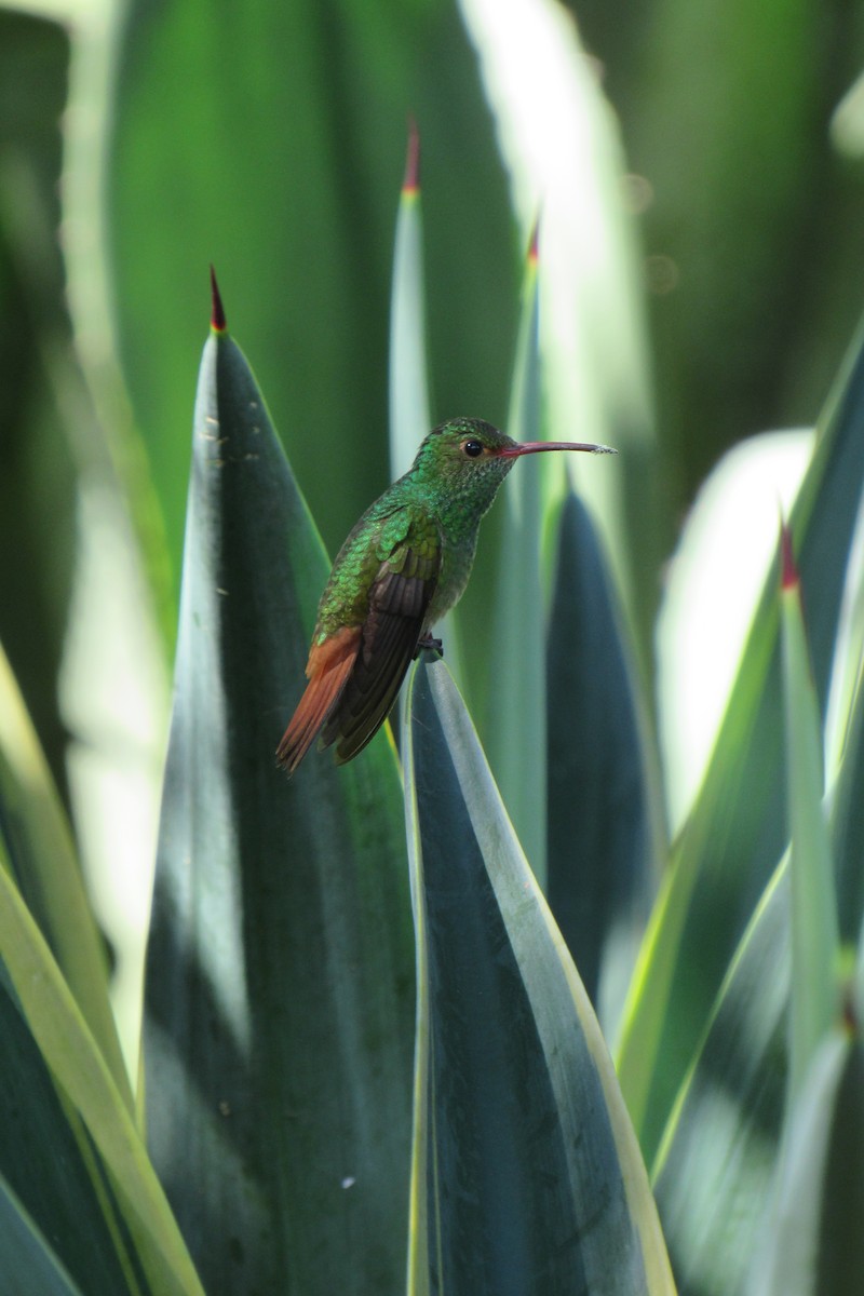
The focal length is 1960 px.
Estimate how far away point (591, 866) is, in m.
0.565
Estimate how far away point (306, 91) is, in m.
0.634
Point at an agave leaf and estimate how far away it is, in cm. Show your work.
Position in the image: (524, 609)
Opposite edges: (534, 252), (544, 889)
Size in the image = sqrt((544 - 534)**2 + (889 - 252)**2) = 637 px
Actual size ~ 15.2 cm
Depth = focal length * actual size / size in the image = 1960 * 15.2 / 637 = 46.8 cm
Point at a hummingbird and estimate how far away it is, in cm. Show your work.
Position in the image: (397, 584)
Opposite edges: (289, 773), (491, 423)
Size in the image = sqrt((491 - 289)**2 + (773 - 423)**2) = 404 px
Actual size ~ 7.0 cm
Depth = focal length * actual size / size in the image = 1960 * 7.0 / 404 = 34.0 cm
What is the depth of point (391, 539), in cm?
34.3
